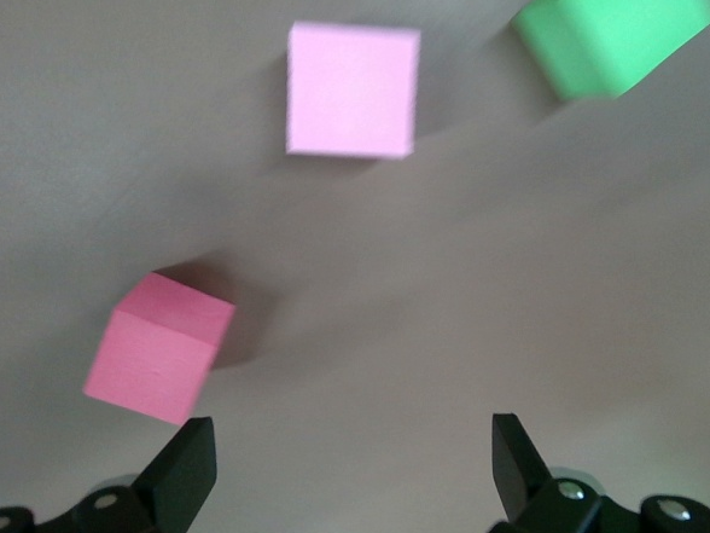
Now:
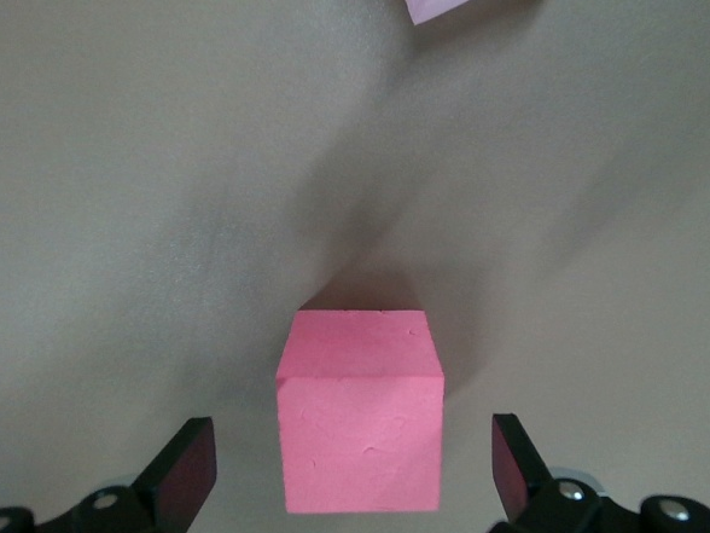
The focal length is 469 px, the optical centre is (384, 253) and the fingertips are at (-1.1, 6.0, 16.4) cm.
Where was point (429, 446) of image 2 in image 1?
[190, 384]
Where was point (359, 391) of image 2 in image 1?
[164, 336]
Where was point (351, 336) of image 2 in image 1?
[177, 302]
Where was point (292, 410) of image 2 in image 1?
[117, 331]
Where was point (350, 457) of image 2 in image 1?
[140, 373]
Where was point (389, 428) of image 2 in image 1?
[171, 364]
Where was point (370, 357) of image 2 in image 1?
[180, 319]
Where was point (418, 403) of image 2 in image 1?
[196, 356]
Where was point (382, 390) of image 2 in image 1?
[178, 341]
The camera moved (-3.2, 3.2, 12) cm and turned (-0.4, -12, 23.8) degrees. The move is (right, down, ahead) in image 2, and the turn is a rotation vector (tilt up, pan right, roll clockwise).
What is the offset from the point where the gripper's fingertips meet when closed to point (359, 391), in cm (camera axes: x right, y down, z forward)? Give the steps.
Match in image 1: (164, 336)
Lens distortion: small, but the point shifts too little to triangulate reliably
Depth ≈ 15.2 cm
Right of the camera = (x - centre x) * depth / focal length = (359 - 384) * 15.2 / 469 = -0.8 cm
Down from the camera = (y - centre y) * depth / focal length = (391 - 253) * 15.2 / 469 = 4.5 cm
Offset = (right, down, depth) - fingertips = (-0.8, 4.5, 15.2) - (-1.1, 6.0, 16.4) = (0.3, -1.5, -1.2) cm
Would closing now pinch that exact spot? maybe
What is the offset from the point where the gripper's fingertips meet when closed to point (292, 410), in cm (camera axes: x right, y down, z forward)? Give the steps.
Match in image 1: (117, 331)
Lens distortion: small, but the point shifts too little to triangulate reliably
Depth ≈ 15.4 cm
Right of the camera = (x - centre x) * depth / focal length = (292 - 384) * 15.4 / 469 = -3.0 cm
Down from the camera = (y - centre y) * depth / focal length = (410 - 253) * 15.4 / 469 = 5.2 cm
Offset = (right, down, depth) - fingertips = (-3.0, 5.2, 15.4) - (-1.1, 6.0, 16.4) = (-1.9, -0.8, -1.0) cm
Would closing now pinch that exact spot? yes
